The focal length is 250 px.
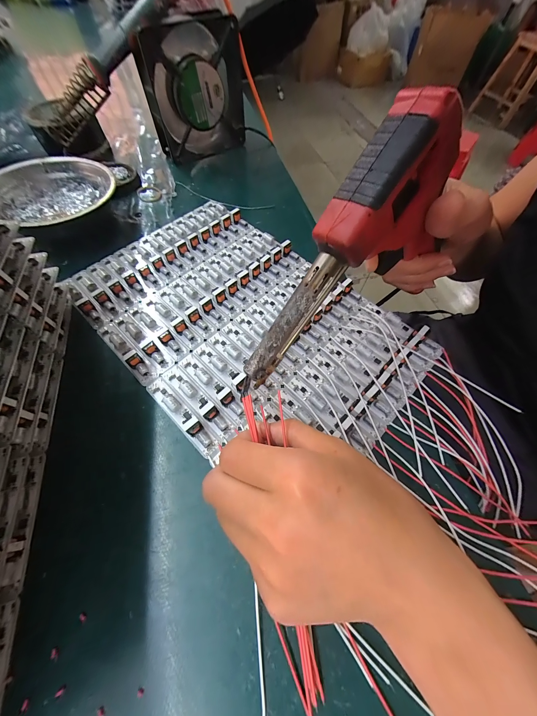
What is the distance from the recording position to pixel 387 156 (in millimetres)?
120

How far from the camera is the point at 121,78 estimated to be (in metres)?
0.316

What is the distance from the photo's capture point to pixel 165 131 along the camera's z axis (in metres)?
0.329

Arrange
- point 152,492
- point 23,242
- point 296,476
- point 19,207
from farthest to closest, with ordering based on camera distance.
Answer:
point 19,207, point 23,242, point 152,492, point 296,476

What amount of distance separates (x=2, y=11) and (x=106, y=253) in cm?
204.1

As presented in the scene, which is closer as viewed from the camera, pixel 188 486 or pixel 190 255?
pixel 188 486

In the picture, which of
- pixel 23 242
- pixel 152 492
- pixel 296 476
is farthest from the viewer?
pixel 23 242

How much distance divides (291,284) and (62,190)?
0.307 meters

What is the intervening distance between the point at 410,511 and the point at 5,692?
21.1 centimetres

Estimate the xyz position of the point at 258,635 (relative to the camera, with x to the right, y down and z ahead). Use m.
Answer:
(-0.006, 0.146, 0.132)

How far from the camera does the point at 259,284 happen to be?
0.244 metres

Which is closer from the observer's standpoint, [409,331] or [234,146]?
[409,331]

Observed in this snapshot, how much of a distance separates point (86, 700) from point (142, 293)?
0.257 metres

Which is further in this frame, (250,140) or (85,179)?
(250,140)

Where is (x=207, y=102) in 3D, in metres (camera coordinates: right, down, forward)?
(-0.079, -0.334, 0.328)

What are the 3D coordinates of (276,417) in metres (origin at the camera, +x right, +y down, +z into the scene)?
(0.006, 0.044, 0.184)

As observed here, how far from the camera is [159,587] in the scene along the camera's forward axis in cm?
14.1

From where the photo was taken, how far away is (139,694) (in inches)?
4.78

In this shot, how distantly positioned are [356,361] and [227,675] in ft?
0.632

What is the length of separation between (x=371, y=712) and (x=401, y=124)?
27.7 centimetres

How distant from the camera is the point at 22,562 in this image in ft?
0.473

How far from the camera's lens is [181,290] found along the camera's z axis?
0.793ft

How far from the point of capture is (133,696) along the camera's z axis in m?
0.122
